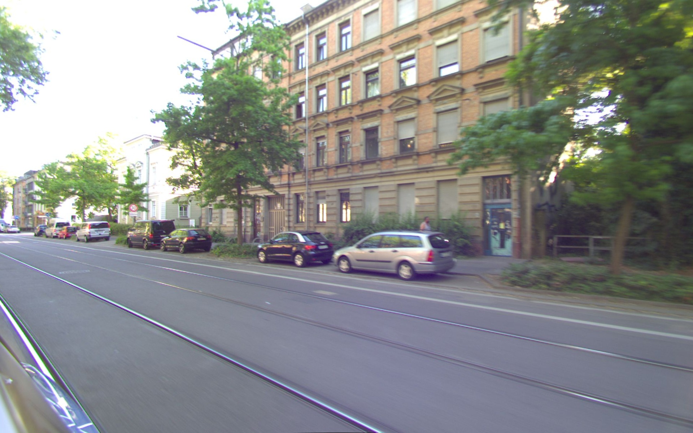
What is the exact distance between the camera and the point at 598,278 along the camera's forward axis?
338 inches

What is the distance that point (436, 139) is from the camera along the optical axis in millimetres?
17831

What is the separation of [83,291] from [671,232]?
17.8 meters

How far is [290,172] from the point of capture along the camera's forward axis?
25060 mm

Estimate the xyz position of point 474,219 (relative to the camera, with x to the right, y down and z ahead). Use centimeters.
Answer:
(606, 20, 1639)

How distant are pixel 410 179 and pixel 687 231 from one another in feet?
34.9

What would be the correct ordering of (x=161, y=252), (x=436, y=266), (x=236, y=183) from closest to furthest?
(x=436, y=266) → (x=236, y=183) → (x=161, y=252)

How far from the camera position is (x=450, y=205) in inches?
686

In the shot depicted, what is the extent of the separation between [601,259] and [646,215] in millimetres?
2177

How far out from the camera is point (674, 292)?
7650 millimetres

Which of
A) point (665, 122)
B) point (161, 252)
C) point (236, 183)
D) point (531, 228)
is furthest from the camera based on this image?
point (161, 252)

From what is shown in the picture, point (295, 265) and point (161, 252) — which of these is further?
point (161, 252)

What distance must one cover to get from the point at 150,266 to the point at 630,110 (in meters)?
15.7

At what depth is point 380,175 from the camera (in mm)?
19780

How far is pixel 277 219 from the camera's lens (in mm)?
26373

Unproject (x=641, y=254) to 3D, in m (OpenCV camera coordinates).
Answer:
(12.49, 1.60, 14.95)

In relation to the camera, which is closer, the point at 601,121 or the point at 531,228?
the point at 601,121

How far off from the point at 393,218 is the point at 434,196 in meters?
2.28

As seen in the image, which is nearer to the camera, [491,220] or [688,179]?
[688,179]

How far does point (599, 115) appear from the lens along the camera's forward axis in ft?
26.6

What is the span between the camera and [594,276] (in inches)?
336

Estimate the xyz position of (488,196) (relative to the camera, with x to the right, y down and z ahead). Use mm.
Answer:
(6939, -887, 16981)

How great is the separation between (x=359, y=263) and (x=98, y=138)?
164 feet
